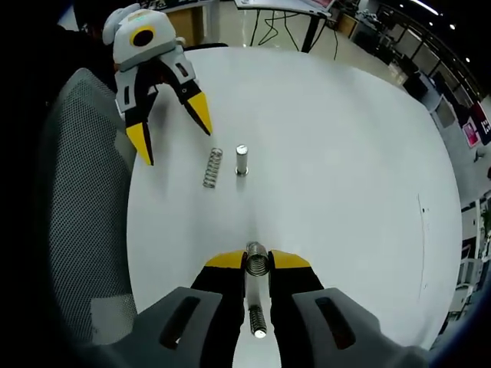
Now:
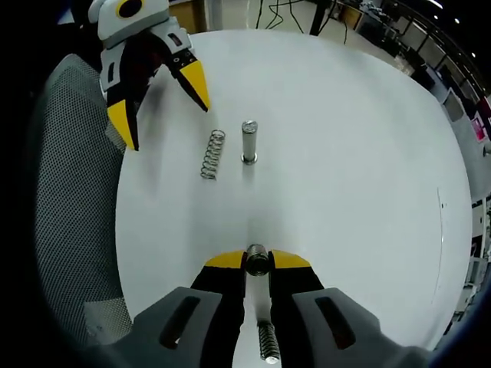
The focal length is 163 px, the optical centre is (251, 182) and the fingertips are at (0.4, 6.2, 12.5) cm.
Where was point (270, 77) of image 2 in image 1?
[263, 96]
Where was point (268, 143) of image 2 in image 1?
[261, 156]
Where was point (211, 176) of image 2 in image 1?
[211, 185]
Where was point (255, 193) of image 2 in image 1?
[250, 200]
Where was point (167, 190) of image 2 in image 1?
[174, 197]
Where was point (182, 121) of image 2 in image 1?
[186, 137]
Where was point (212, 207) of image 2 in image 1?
[212, 211]
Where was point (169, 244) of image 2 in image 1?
[176, 243]
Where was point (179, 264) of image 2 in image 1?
[182, 264]
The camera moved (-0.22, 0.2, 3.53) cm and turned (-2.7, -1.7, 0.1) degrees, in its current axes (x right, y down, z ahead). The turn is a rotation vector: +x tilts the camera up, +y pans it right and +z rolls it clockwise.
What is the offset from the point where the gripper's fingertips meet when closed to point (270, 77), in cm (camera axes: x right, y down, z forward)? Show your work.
Same point in image 1: (263, 96)
Lens distortion: too large to triangulate
Depth ≈ 21.0 cm
Right of the camera ≈ 2.9 cm
Down from the camera ≈ -16.1 cm
Offset = (right, down, depth) − fingertips = (2.9, -16.1, 21.0) − (0.4, 6.2, 12.5) = (2.5, -22.3, 8.5) cm
Between the fingers? no
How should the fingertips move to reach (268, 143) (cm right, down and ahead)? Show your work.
Same point in image 1: (261, 156)
Lens distortion: small
Corrected for the turn = (261, 156) rotated by (2.7, 1.7, -0.1) degrees = (266, 148)
Parallax in y = 148 − 143 = 5 px, too small to triangulate
Depth ≈ 17.3 cm
Right of the camera = (x − centre x) × depth ÷ focal length = (268 − 251) × 17.3 ÷ 163 = 1.8 cm
Down from the camera = (y − centre y) × depth ÷ focal length = (143 − 182) × 17.3 ÷ 163 = -4.1 cm
Offset = (right, down, depth) − fingertips = (1.8, -4.1, 17.3) − (0.4, 6.2, 12.5) = (1.4, -10.3, 4.8) cm
Between the fingers? no
